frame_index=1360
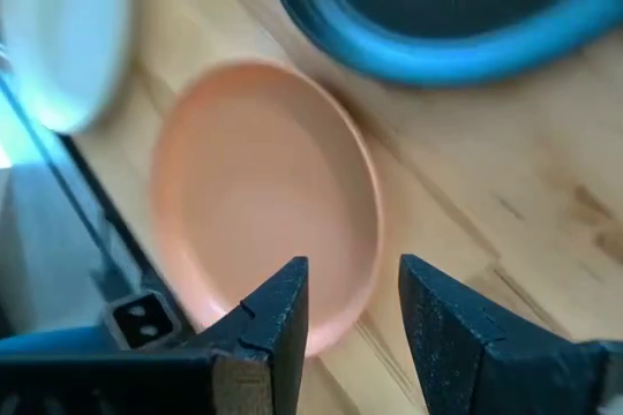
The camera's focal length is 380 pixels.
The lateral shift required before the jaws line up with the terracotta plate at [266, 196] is 4.4 cm left.
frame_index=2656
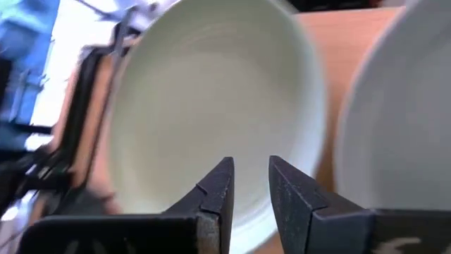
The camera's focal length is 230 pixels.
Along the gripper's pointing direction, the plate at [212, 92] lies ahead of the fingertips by 9.9 cm.
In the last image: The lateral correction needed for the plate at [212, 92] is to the left.
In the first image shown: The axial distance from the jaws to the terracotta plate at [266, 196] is 13.9 cm.
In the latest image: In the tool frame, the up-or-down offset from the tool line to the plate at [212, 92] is 1.5 cm up.
